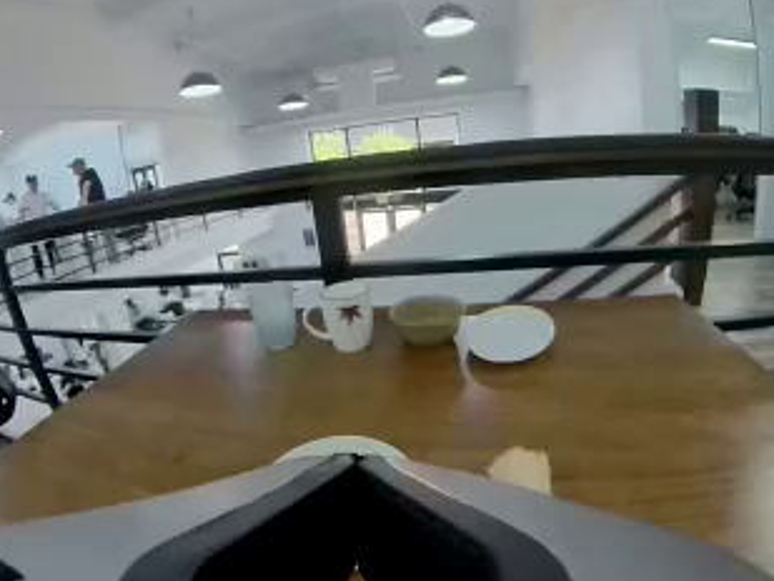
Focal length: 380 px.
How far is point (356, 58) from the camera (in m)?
4.26
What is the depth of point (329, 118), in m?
4.70
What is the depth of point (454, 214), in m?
2.02
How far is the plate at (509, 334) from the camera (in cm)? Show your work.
Real size: about 13.3 cm
Edges: (462, 334), (552, 334)
Size in pixels = 552 - 462 = 90 px
Depth = focal length * real size / size in pixels = 380 * 13.3 / 90 = 56.2 cm
